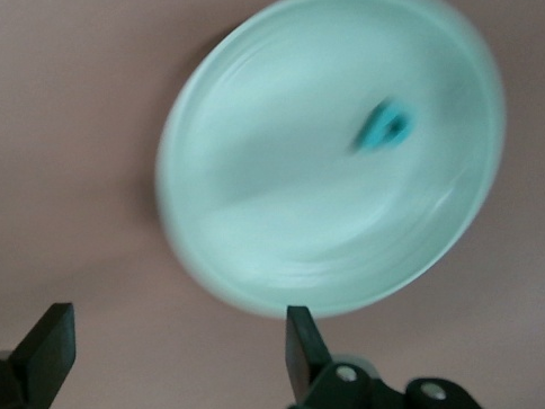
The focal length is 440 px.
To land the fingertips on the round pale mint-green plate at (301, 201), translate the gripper 0.068m right, 0.023m up and 0.113m forward.
